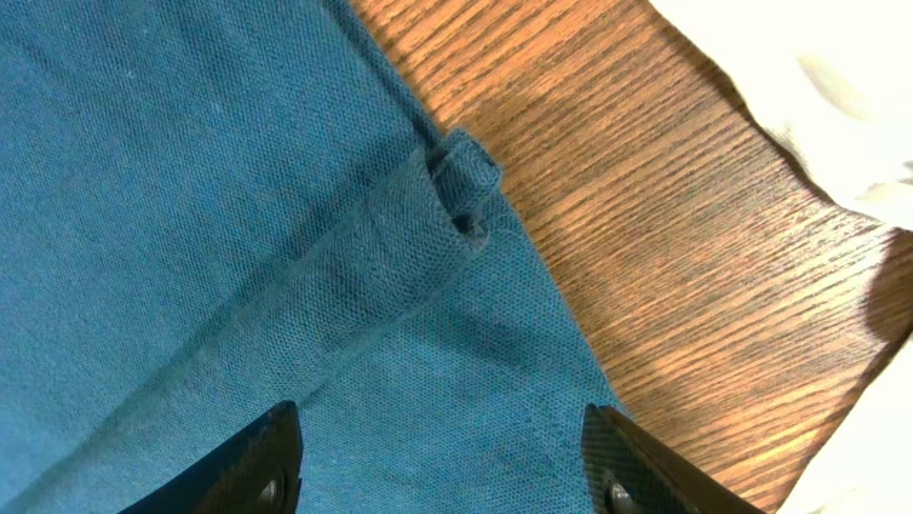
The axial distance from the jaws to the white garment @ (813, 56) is 0.03 meters.
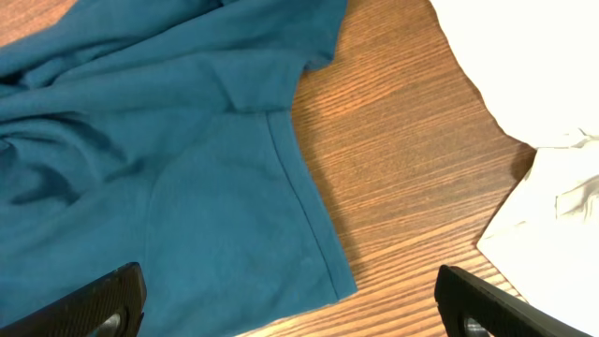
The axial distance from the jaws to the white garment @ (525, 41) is 0.19 meters.
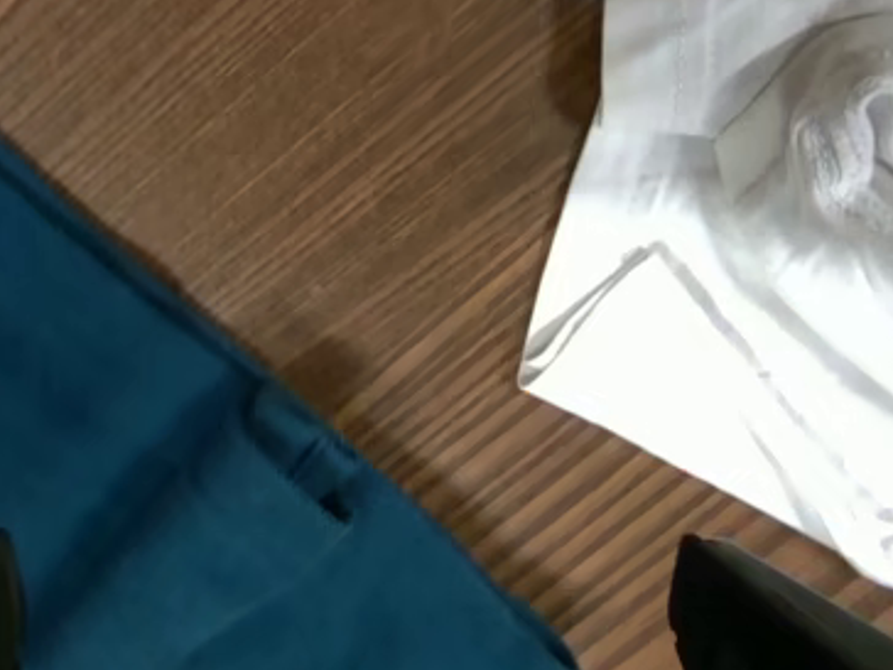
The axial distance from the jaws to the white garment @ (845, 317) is 0.09 meters.
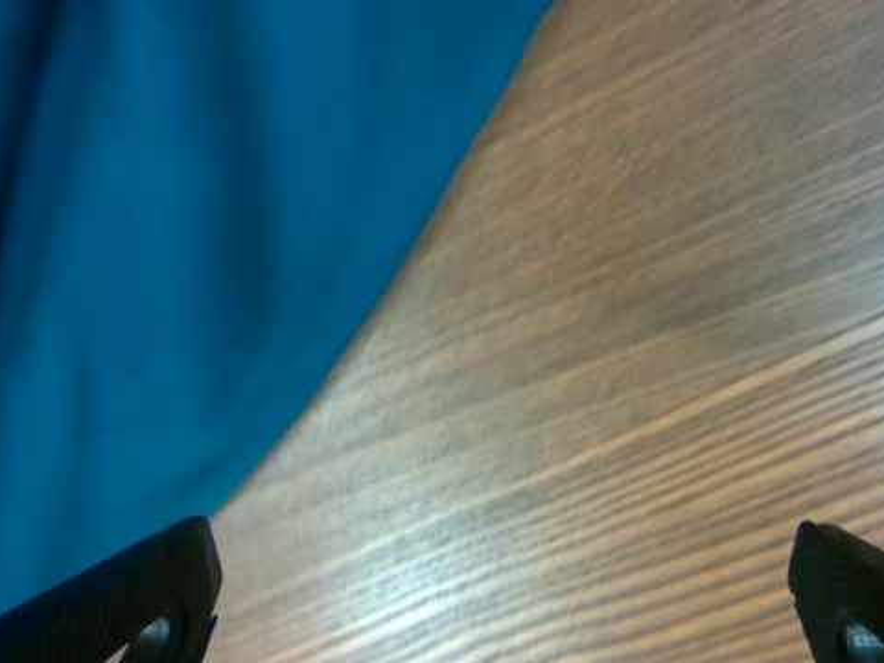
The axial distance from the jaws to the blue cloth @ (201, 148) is 0.10 meters.
